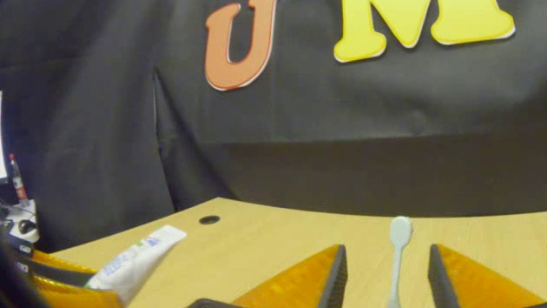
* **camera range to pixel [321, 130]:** 54.8 cm
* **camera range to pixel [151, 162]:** 94.3 cm
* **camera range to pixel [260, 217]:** 65.0 cm
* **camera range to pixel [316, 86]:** 55.1 cm
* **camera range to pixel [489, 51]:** 31.1 cm
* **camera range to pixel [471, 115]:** 35.1 cm
